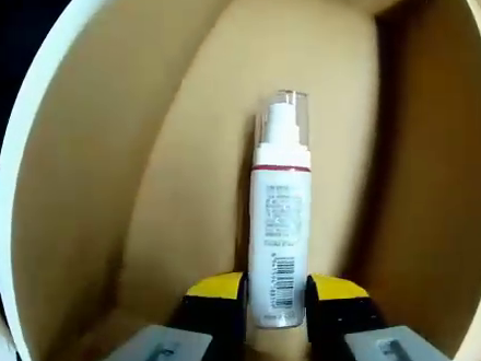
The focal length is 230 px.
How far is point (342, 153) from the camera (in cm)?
15.0
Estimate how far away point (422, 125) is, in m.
0.127
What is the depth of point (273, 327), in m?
0.100
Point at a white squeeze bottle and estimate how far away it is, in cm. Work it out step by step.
Pixel: (280, 177)
Edge pixels: (250, 208), (309, 210)
Size in pixels = √((309 − 250)² + (210 − 208)²) = 59 px
Actual size ≈ 2.9 cm
Depth = focal length × actual size / size in pixels = 230 × 2.9 / 59 = 11.3 cm
